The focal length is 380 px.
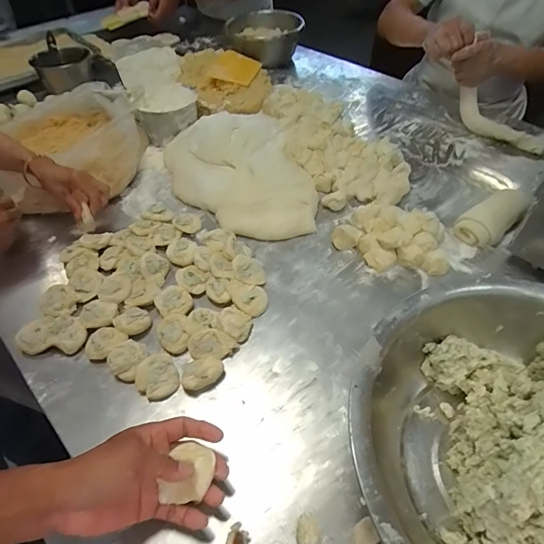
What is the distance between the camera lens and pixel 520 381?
1.472 ft

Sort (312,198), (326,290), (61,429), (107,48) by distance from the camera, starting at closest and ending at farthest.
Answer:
(61,429) < (326,290) < (312,198) < (107,48)

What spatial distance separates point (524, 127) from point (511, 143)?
0.429ft

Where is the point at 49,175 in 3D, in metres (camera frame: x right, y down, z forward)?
(-0.385, -0.167, 0.652)

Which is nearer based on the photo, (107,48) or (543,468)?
(543,468)

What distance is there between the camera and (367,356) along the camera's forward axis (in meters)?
0.410

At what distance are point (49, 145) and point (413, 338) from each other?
0.867 metres

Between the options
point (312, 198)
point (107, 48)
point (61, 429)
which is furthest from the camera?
point (107, 48)

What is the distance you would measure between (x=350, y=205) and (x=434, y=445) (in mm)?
448

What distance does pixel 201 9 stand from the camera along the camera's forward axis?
5.222ft

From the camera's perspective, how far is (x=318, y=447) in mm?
461

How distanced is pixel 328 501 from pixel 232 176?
1.846ft

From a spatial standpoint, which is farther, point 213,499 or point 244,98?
point 244,98

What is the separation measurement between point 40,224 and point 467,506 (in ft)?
2.716

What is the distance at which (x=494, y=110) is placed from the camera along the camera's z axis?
119.4 cm

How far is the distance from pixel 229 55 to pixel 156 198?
0.647 meters

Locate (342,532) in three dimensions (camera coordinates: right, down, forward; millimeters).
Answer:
(75, 276, 399)

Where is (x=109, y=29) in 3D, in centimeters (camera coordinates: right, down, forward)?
(-60.0, -89.7, 139.3)

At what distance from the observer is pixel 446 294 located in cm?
47.3

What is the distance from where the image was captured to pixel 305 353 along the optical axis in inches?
21.47

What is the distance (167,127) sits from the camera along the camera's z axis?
34.71 inches

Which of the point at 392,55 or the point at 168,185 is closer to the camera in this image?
the point at 168,185

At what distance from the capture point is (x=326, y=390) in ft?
1.661
